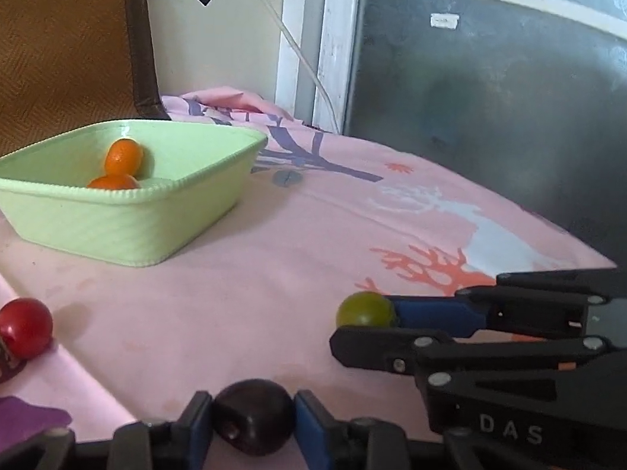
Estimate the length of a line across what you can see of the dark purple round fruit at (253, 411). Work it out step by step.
Actual size ~ 2.5 cm
Opposite edges: (253, 378), (253, 456)
Size in the image = 456 - 378 = 78 px
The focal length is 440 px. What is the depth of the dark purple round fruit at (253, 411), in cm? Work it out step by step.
Distance from the camera = focal length * actual size / size in the image = 440 * 2.5 / 78 = 14.1 cm
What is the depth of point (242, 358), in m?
0.197
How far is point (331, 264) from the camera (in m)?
0.269
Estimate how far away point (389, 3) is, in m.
0.497
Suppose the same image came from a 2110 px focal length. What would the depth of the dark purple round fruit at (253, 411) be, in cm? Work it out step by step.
Distance from the camera = focal length * actual size / size in the image = 2110 * 2.5 / 78 = 67.6 cm
